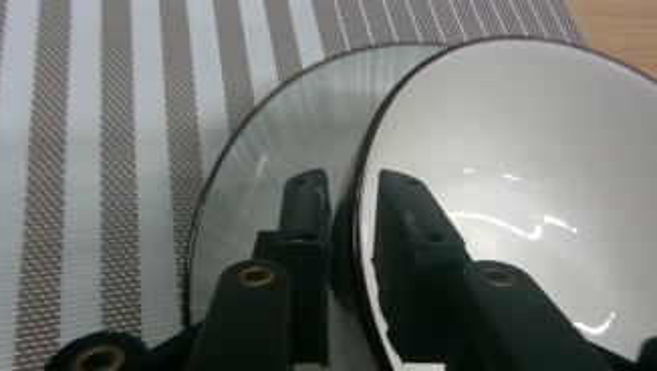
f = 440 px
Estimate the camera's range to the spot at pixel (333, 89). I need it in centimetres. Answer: 15.2 centimetres
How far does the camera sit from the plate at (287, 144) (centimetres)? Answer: 14.4 centimetres
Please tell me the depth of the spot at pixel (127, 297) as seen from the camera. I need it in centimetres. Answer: 13.2 centimetres
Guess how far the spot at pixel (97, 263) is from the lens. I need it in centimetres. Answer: 13.4 centimetres
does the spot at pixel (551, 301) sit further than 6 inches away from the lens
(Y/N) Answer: N
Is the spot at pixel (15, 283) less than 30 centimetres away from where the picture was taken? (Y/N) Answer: Y
